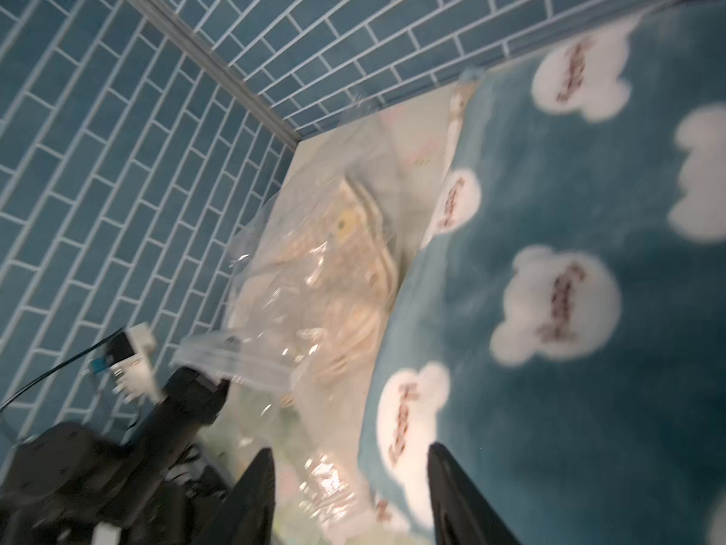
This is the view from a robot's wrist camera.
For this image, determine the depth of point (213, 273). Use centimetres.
74.3 centimetres
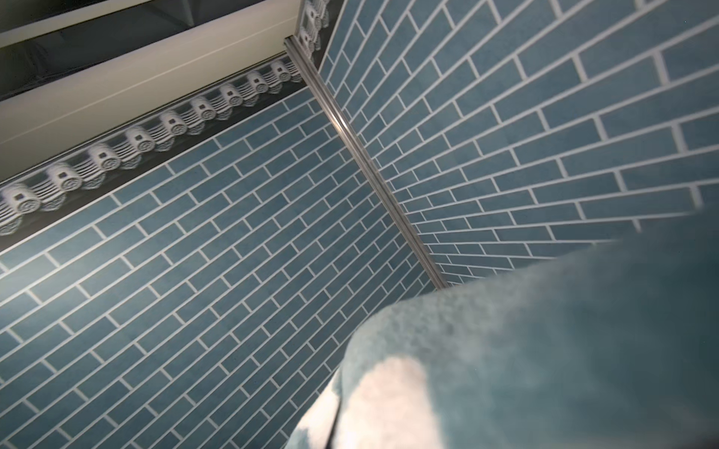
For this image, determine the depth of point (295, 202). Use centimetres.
74.0 centimetres
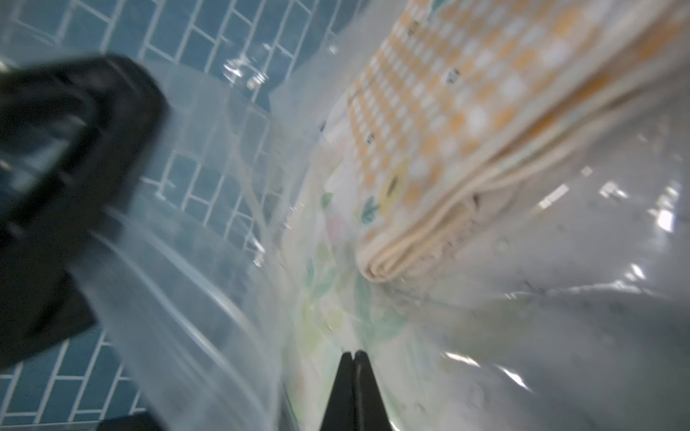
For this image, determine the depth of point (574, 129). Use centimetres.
13.0 centimetres
